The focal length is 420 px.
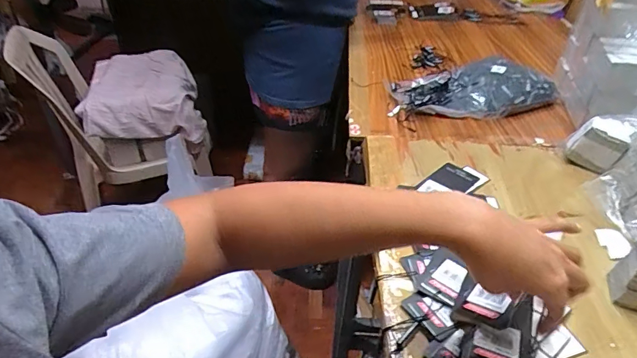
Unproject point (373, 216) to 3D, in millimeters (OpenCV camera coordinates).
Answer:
(40, 27, 300)

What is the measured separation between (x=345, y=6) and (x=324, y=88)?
220 mm

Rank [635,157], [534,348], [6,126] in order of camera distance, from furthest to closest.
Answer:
[6,126] → [635,157] → [534,348]

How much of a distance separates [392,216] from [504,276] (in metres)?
0.087

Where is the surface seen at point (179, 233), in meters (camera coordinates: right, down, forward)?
(-0.093, 0.036, 0.281)

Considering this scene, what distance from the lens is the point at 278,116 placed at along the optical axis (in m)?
1.093

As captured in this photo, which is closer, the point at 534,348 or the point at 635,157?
the point at 534,348

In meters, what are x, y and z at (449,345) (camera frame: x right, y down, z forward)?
(0.110, 0.141, 0.352)

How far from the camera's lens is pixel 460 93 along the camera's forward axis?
27.66 inches

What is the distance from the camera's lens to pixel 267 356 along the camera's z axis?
963mm

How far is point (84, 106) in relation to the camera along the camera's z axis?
1.238 metres

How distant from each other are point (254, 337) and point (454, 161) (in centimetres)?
58.4

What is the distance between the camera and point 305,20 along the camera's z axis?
37.44 inches

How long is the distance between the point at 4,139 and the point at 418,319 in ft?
8.116

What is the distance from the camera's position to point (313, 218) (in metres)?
0.313

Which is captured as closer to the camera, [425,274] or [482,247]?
[482,247]

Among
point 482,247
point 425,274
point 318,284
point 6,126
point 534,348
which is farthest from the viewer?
point 6,126

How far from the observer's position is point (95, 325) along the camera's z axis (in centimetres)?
24.7

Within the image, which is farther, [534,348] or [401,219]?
[534,348]

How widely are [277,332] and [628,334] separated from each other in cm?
79.0

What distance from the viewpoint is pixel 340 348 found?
971mm

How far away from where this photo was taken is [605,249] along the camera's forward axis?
18.19 inches

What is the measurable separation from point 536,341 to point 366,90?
522 millimetres
